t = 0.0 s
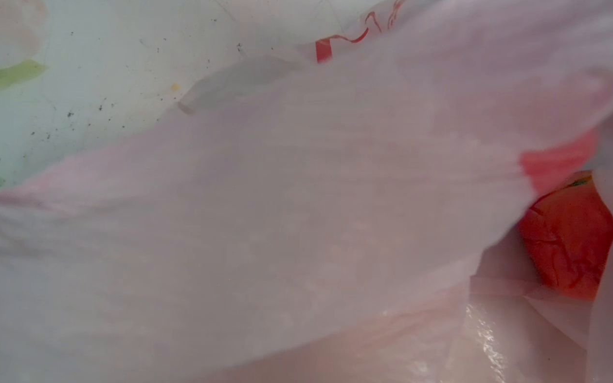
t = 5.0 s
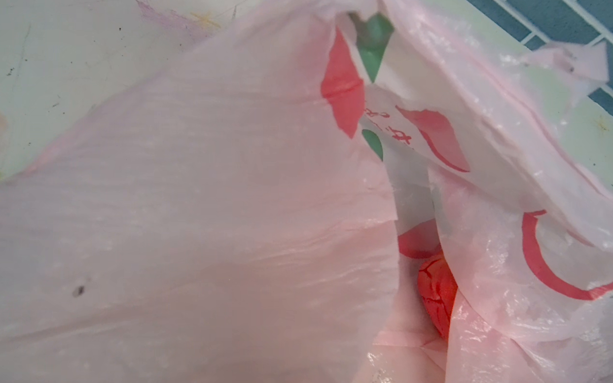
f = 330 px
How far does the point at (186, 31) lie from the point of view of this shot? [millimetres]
264 millimetres, roughly.
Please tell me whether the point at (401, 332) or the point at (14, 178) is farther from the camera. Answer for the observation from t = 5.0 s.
The point at (401, 332), it's more distant.
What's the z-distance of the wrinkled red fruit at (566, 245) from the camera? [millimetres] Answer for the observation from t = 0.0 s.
The camera is 201 millimetres from the wrinkled red fruit at (566, 245).
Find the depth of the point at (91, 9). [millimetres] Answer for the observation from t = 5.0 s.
That's 240 millimetres.
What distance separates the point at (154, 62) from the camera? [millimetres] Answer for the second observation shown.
Depth: 244 millimetres.
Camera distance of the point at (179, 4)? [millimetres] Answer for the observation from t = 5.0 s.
That's 271 millimetres.
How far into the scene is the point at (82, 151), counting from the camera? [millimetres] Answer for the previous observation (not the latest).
Roughly 163 millimetres.
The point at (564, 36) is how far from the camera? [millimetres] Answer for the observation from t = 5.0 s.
461 millimetres from the camera.
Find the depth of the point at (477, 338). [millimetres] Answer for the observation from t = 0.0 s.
The depth is 195 millimetres.
